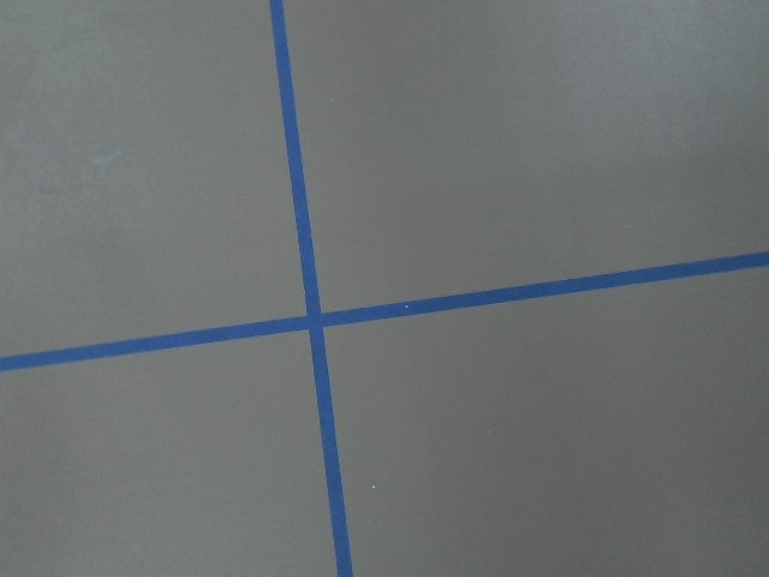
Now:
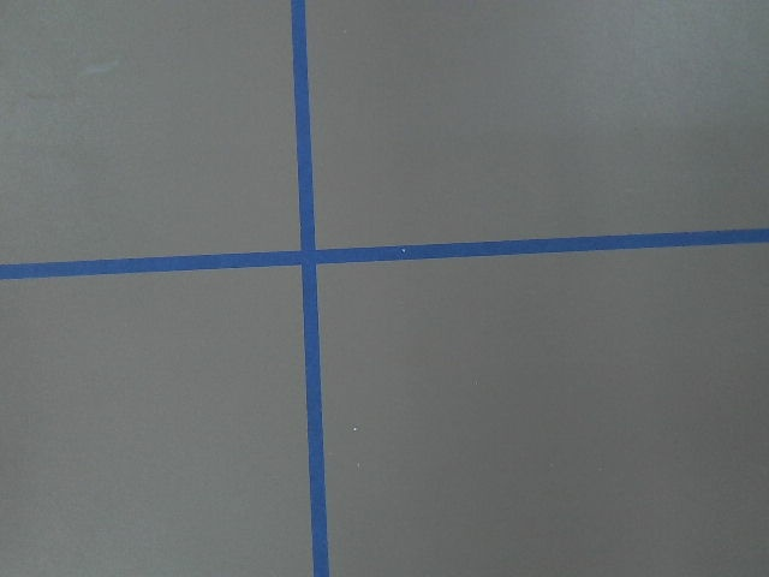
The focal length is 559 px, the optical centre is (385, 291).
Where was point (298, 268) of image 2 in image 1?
[306, 333]
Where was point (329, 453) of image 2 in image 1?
[351, 514]
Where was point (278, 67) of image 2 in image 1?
[271, 141]
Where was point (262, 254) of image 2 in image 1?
[270, 322]
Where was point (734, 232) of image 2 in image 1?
[737, 258]
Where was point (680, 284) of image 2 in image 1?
[687, 315]
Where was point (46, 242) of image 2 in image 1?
[65, 329]
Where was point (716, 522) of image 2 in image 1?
[748, 554]
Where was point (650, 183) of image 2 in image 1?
[646, 217]
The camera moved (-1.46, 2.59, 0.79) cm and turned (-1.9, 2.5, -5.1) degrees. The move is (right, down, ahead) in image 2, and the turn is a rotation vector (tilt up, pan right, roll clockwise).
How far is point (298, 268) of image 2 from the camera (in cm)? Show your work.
Same point in image 1: (306, 333)
Lens distortion: small
Corrected for the turn = (306, 333) rotated by (1.9, -2.5, 5.1) degrees = (279, 306)
Disparity in y = 306 - 268 = 38 px
Pixels from centre = 306 - 291 = 15 px
Depth = (focal length * move down - pixels from centre * move ahead) / disparity = (559 * 2.59 - 15 * 0.79) / 38 = (1447.81 - 11.85) / 38 = 1435.96 / 38 = 37.8 cm
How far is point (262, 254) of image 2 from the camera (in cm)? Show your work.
Same point in image 1: (270, 322)
Lens distortion: small
Corrected for the turn = (270, 322) rotated by (1.9, -2.5, 5.1) degrees = (243, 292)
Disparity in y = 292 - 254 = 38 px
Pixels from centre = 292 - 291 = 1 px
Depth = (focal length * move down - pixels from centre * move ahead) / disparity = (559 * 2.59 - 1 * 0.79) / 38 = (1447.81 - 0.79) / 38 = 1447.02 / 38 = 38.1 cm
